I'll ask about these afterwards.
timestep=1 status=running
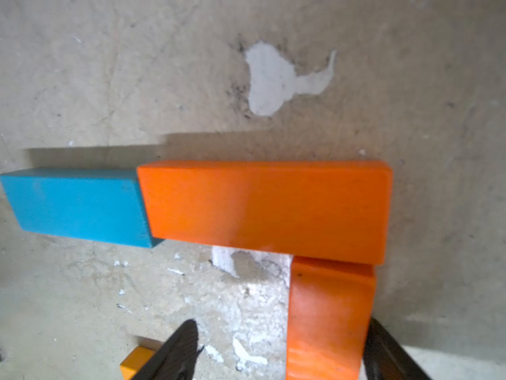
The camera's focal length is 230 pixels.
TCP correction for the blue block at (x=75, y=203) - left: 9.2 cm and up: 4.2 cm
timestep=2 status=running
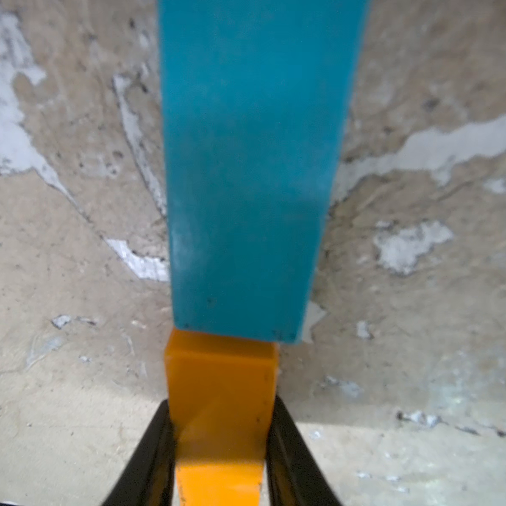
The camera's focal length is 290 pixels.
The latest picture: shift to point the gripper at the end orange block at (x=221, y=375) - right: 0.0 cm and up: 2.9 cm
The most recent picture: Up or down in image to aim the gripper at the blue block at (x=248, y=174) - up
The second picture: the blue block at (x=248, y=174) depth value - 4.9 cm
